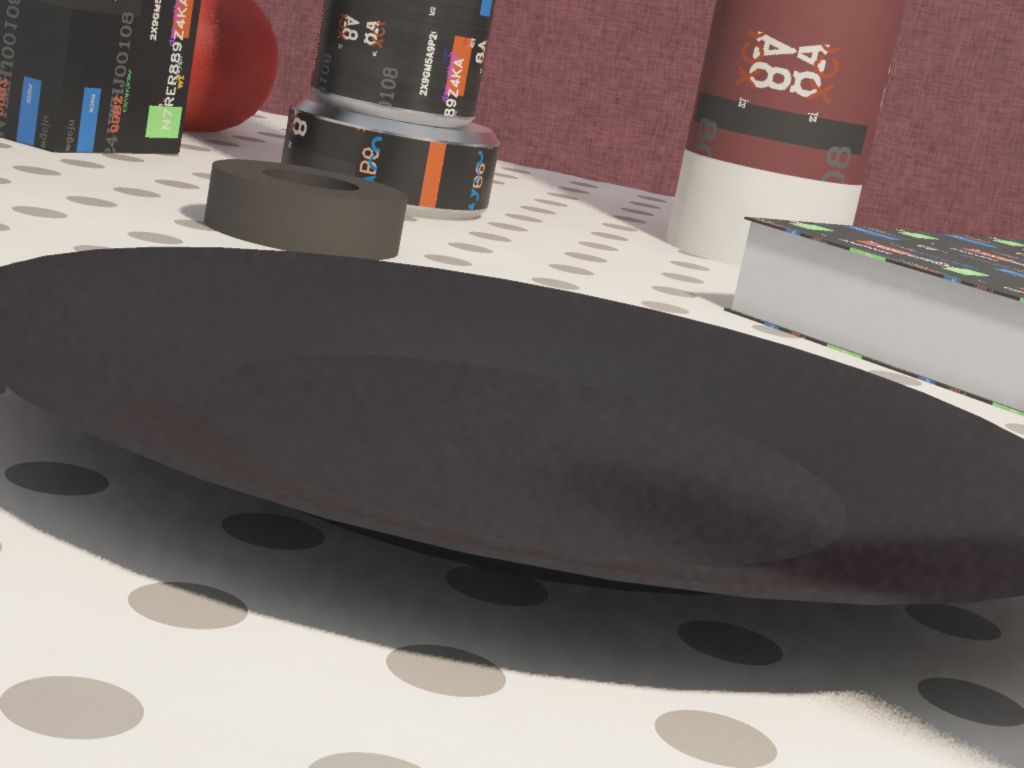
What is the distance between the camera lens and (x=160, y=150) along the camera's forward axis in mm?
677

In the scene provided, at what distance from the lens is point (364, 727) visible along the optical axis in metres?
0.203

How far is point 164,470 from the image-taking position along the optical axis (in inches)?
11.21

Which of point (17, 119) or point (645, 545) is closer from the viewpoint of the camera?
point (645, 545)

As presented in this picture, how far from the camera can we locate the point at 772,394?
0.390 meters

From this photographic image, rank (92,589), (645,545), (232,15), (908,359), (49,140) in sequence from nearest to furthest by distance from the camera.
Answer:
1. (92,589)
2. (645,545)
3. (908,359)
4. (49,140)
5. (232,15)

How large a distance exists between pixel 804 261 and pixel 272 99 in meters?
2.864

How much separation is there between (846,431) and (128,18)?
381 mm

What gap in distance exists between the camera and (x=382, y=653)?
0.226 m

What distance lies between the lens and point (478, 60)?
643mm

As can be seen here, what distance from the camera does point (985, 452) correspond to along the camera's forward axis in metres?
0.352

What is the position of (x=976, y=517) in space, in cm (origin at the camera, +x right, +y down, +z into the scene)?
(8.7, 2.5, 31.1)

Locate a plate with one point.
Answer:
[521, 425]

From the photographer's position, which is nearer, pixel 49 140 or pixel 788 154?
pixel 49 140

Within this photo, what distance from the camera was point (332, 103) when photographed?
25.15 inches

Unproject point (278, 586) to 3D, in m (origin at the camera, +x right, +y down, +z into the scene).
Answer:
(-0.034, 0.030, 0.243)

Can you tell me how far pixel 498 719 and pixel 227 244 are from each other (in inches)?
12.51

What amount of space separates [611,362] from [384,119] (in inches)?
10.07
